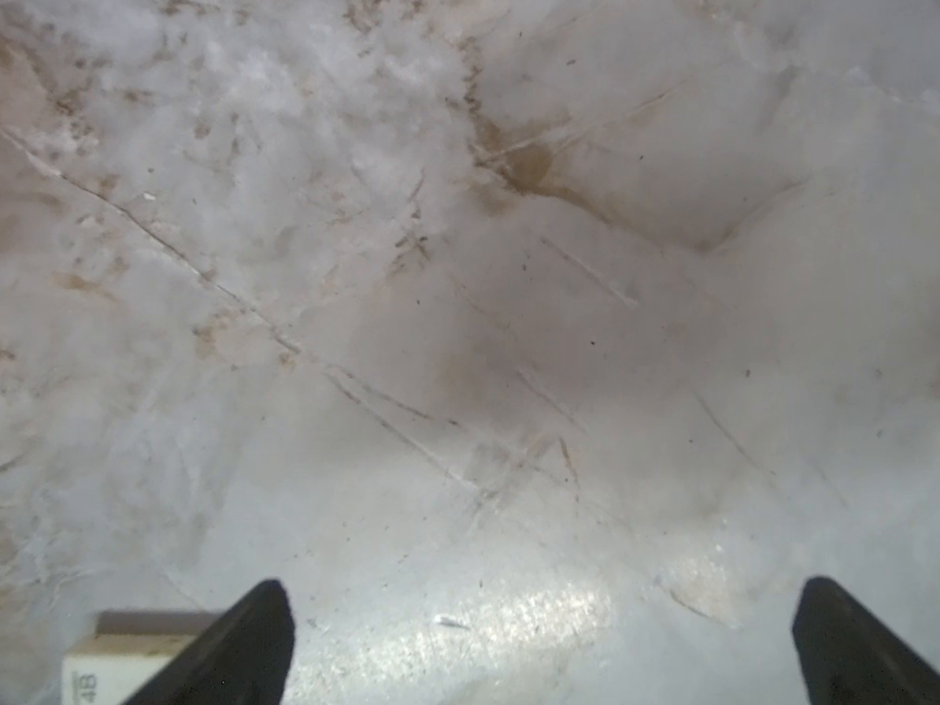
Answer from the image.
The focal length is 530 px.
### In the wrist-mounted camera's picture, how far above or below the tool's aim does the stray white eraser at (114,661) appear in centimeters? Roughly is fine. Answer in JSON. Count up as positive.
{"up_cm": -5}

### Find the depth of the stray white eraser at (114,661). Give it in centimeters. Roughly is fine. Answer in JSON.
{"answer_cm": 14}

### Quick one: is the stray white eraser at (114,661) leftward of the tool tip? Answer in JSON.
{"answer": true}

